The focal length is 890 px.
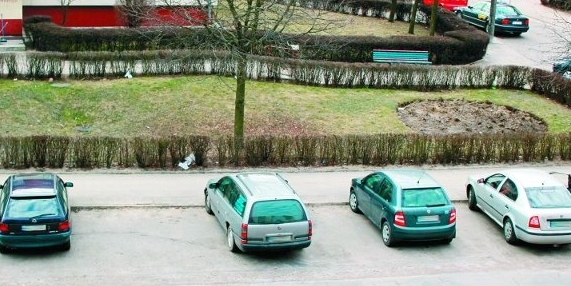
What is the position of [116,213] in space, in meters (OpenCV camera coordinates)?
(-3.60, 1.50, 18.96)

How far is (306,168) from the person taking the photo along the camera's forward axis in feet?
74.7

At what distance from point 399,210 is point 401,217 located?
5.6 inches

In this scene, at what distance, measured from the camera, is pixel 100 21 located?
124 feet

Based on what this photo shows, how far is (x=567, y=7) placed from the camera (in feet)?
152

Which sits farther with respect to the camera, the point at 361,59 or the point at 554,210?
the point at 361,59

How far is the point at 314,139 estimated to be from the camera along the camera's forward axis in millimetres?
22742

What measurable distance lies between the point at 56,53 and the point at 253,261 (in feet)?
49.3

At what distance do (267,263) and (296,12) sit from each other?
14.7 m

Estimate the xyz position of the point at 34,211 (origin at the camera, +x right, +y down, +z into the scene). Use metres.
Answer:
(-4.58, 1.25, 16.25)

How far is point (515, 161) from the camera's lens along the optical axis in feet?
78.9

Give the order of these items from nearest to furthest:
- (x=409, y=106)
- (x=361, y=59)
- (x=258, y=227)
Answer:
(x=258, y=227) → (x=409, y=106) → (x=361, y=59)

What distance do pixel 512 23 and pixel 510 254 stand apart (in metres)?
24.6

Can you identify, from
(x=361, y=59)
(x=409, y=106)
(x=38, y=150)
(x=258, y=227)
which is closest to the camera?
(x=258, y=227)

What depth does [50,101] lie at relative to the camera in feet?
87.3

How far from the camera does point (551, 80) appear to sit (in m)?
30.3

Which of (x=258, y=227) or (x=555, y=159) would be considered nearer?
(x=258, y=227)

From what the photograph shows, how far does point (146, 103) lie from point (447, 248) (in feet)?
39.3

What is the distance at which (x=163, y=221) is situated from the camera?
735 inches

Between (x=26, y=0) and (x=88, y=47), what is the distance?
632 cm

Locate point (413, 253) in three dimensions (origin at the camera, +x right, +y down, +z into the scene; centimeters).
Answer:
(257, 221, 1775)

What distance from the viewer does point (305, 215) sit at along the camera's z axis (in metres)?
16.6

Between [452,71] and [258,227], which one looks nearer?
[258,227]
